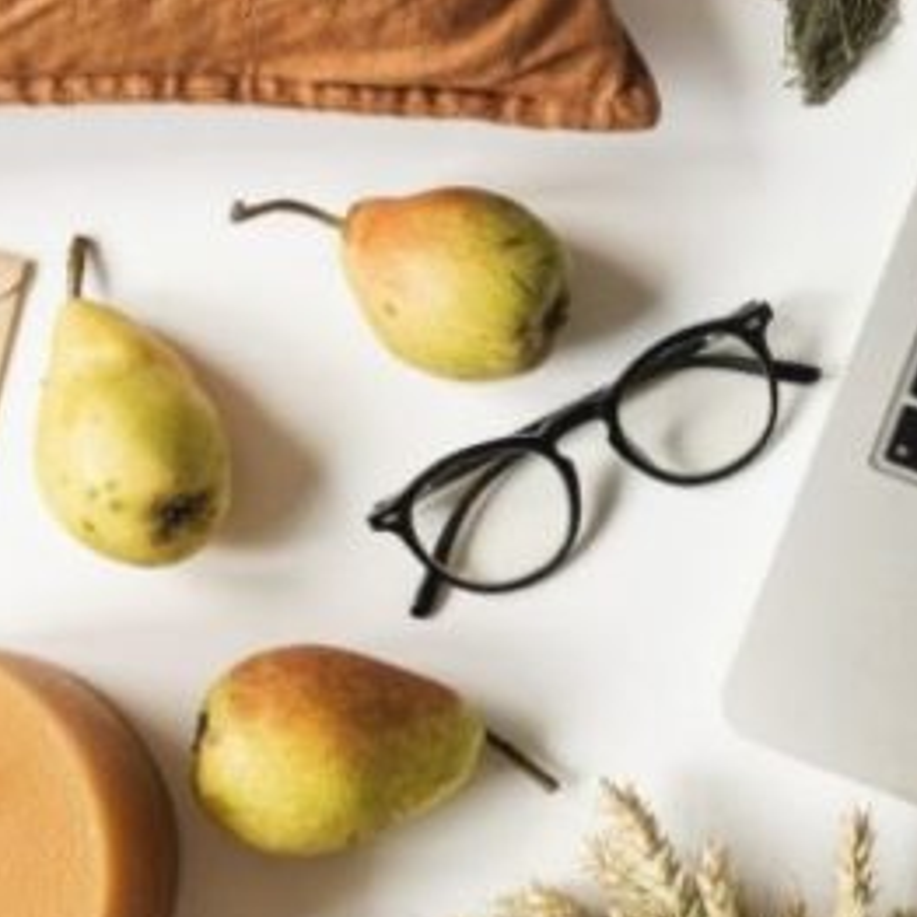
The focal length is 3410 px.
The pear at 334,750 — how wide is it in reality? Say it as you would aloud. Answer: Six centimetres
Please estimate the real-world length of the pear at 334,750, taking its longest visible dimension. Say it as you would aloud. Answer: Ten centimetres
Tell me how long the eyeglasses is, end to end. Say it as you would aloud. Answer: Thirteen centimetres
